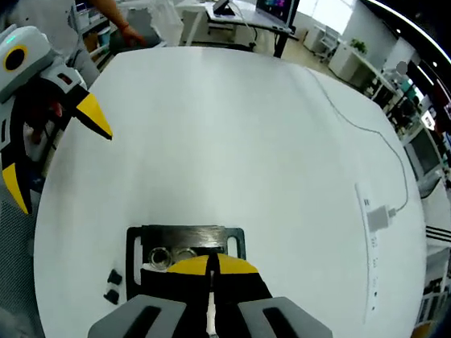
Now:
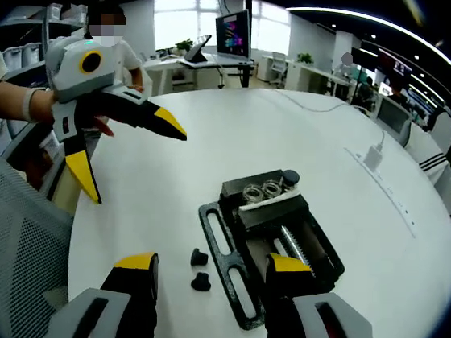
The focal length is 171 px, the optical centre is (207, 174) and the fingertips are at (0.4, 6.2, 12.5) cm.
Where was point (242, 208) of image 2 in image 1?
[144, 266]
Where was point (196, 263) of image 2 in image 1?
[112, 281]
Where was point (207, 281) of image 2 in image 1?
[117, 299]
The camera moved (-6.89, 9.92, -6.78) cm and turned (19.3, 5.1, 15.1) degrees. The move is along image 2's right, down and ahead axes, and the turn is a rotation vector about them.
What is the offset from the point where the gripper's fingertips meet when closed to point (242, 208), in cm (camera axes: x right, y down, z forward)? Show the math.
Same point in image 1: (144, 266)
Lens distortion: too large to triangulate
Depth ≈ 15.4 cm
Right of the camera = (x − centre x) × depth / focal length = (242 − 207) × 15.4 / 171 = 3.2 cm
Down from the camera = (y − centre y) × depth / focal length = (208 − 174) × 15.4 / 171 = 3.1 cm
From the fingertips = (right, down, depth) − fingertips = (3.2, 3.1, 15.4) − (0.4, 6.2, 12.5) = (2.8, -3.1, 2.9) cm
Between the fingers? no
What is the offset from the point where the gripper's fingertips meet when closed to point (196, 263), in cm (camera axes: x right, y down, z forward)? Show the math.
Same point in image 1: (112, 281)
Lens distortion: too large to triangulate
Depth ≈ 15.1 cm
Right of the camera ≈ -1.1 cm
Down from the camera ≈ 8.7 cm
From the fingertips = (right, down, depth) − fingertips = (-1.1, 8.7, 15.1) − (0.4, 6.2, 12.5) = (-1.5, 2.5, 2.6) cm
Between the fingers? no
